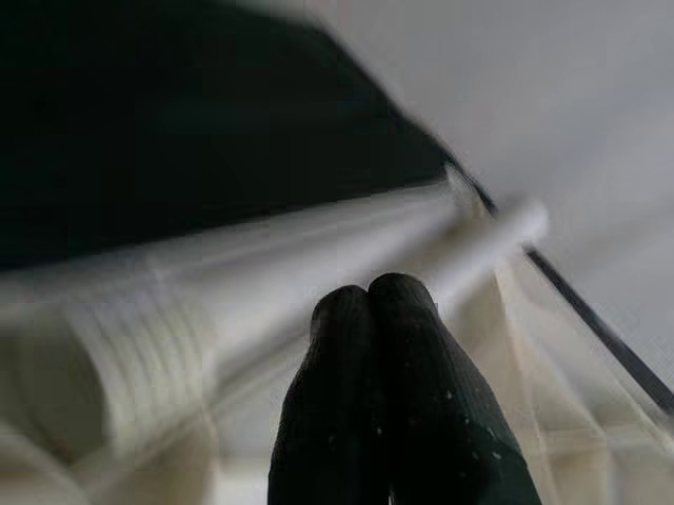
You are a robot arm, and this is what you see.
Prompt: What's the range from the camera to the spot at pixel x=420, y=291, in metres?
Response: Approx. 0.089 m.

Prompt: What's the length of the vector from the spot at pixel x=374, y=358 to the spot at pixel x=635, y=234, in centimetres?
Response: Approx. 58.6 cm.

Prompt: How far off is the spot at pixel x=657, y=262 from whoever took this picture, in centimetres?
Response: Approx. 52.8 cm.

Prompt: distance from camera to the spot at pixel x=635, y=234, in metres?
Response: Approx. 0.529 m.

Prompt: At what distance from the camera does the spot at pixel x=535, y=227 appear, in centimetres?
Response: Approx. 31.1 cm.

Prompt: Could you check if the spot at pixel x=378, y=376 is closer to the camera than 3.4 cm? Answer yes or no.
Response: No.

